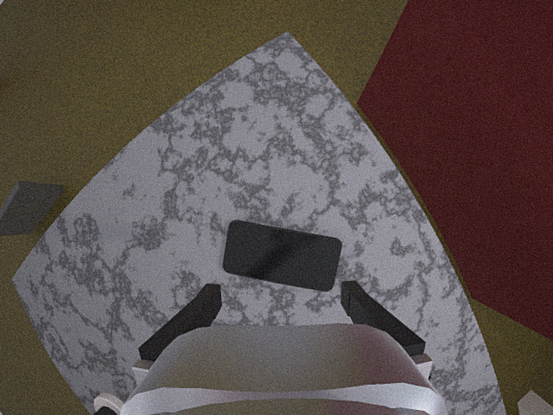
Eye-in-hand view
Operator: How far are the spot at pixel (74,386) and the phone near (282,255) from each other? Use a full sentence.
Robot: As the crow flies, the spot at pixel (74,386) to the phone near (282,255) is 21.6 in.
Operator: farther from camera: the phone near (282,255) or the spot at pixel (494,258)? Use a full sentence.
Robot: Between the phone near (282,255) and the spot at pixel (494,258), the more distant from the lens is the spot at pixel (494,258).
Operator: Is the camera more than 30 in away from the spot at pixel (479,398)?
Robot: no
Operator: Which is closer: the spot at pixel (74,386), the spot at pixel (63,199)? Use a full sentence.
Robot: When the spot at pixel (74,386) and the spot at pixel (63,199) are compared by distance to the camera, the closer is the spot at pixel (74,386).
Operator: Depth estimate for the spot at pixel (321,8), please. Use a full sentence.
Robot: By my estimate, the spot at pixel (321,8) is 41.8 in from the camera.
